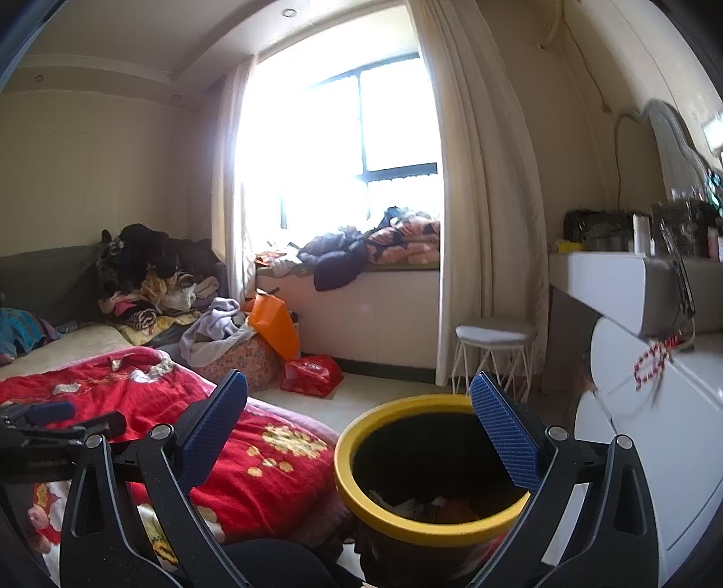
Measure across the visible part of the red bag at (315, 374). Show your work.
Physical span ~ 35.4 cm
Opposite edges: (284, 369), (342, 379)
Apparent span = sqrt((342 - 284)**2 + (379 - 369)**2) = 59 px
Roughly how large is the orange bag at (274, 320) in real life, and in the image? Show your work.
Physical span ~ 40.4 cm
Opposite edges: (254, 299), (299, 347)
Apparent span = sqrt((299 - 254)**2 + (347 - 299)**2) = 66 px
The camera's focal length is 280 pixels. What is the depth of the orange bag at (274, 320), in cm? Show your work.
Depth = focal length * physical span / apparent span = 280 * 40.4 / 66 = 171.4 cm
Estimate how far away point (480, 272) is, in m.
1.210
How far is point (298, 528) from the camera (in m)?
0.234
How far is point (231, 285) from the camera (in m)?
1.862
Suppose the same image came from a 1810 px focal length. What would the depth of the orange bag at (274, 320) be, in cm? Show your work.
Depth = focal length * physical span / apparent span = 1810 * 40.4 / 66 = 1107.9 cm
